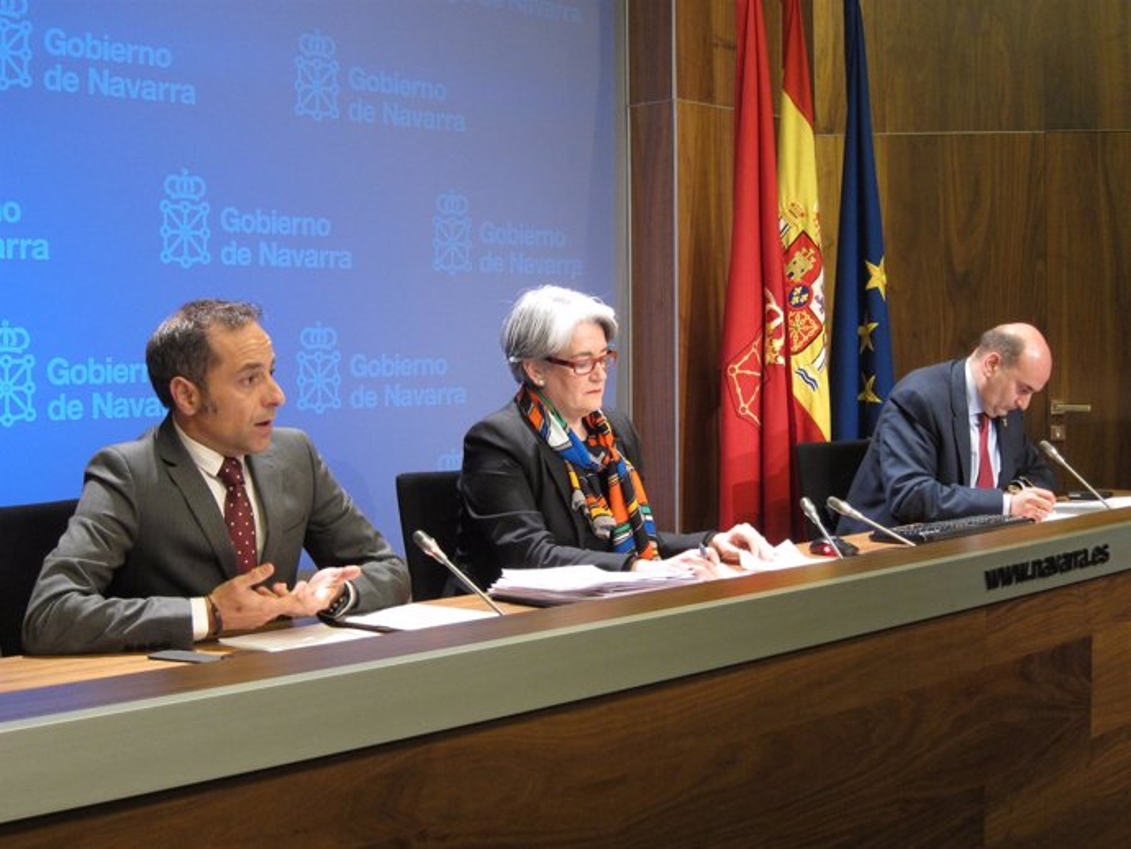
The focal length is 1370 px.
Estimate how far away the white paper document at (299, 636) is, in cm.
230.1
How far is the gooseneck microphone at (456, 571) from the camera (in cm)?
240.1
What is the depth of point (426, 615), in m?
2.44
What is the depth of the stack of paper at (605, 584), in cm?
260.0
